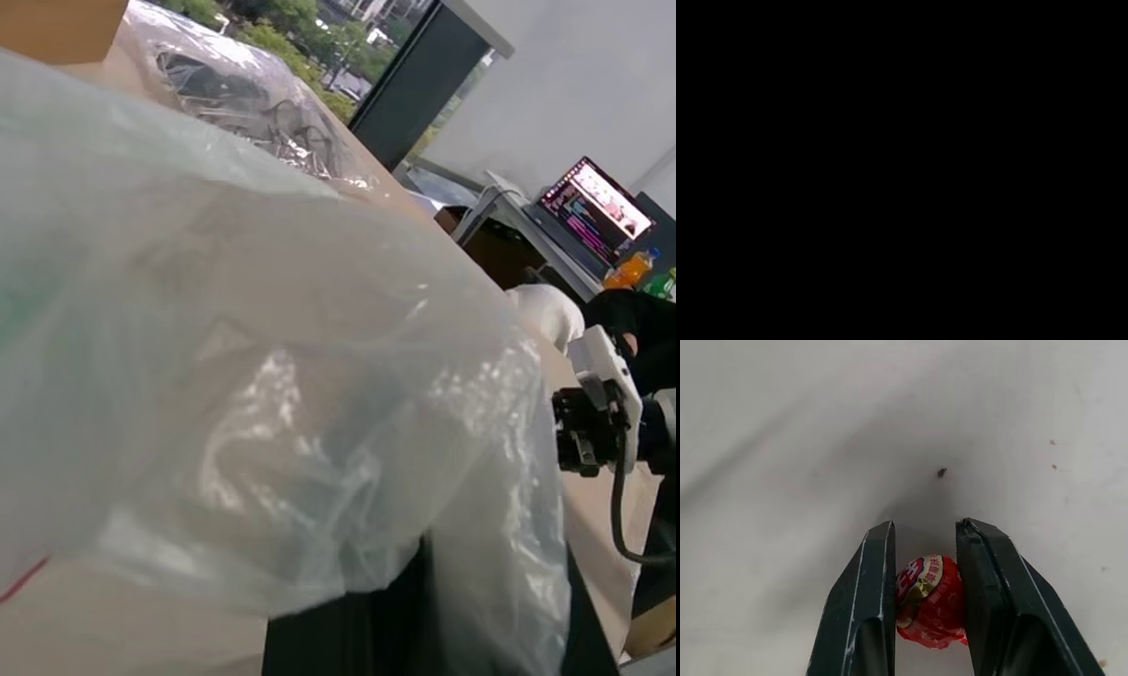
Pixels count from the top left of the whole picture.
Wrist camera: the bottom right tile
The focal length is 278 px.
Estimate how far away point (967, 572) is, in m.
0.081
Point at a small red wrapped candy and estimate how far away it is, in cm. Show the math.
Position in the image: (928, 602)
Edge pixels: (927, 556), (932, 648)
Size in the image = sqrt((932 - 927)^2 + (648 - 556)^2) = 92 px
True size: about 2.9 cm
Distance = focal length * true size / size in the image = 278 * 2.9 / 92 = 8.8 cm
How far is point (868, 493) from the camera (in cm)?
10.5
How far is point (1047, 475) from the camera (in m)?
0.111
